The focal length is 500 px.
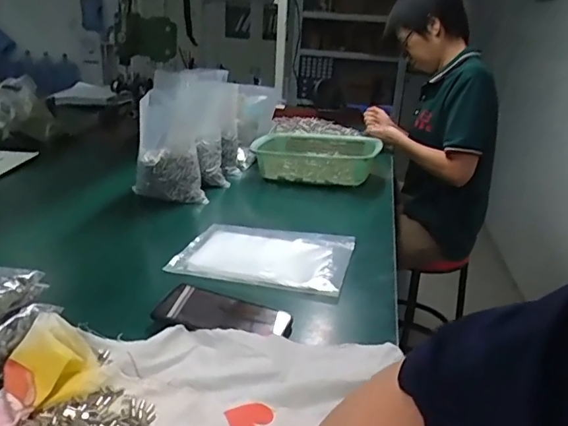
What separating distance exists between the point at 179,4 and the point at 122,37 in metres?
0.30

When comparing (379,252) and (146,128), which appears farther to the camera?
(146,128)

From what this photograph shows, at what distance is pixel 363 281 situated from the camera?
0.75 meters

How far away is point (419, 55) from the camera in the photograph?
1383 mm

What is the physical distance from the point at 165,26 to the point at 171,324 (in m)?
1.24

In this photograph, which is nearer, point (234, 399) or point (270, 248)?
point (234, 399)

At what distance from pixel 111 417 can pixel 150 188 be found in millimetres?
628

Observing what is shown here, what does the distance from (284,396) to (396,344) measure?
160 mm

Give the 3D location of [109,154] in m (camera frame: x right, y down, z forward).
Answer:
(-0.664, -0.222, 1.904)

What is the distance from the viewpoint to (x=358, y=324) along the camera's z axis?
2.051ft

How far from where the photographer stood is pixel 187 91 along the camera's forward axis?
1175mm

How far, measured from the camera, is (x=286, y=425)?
0.47 metres

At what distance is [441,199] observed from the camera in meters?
1.37

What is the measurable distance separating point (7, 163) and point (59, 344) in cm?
86.9

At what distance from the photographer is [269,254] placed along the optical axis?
0.80m

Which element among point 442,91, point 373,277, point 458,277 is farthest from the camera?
point 458,277

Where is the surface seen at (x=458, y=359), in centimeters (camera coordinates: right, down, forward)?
(11.4, 9.6, 32.7)

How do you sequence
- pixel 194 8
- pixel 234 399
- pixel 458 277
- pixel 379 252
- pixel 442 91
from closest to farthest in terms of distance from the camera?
pixel 234 399
pixel 379 252
pixel 442 91
pixel 458 277
pixel 194 8

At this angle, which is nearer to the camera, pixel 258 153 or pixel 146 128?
pixel 146 128

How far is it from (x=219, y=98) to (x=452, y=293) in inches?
37.52

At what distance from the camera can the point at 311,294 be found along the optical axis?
693mm

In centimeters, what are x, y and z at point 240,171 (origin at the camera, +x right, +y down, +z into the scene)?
(-10.9, -10.5, 125.5)

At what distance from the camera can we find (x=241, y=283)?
720mm
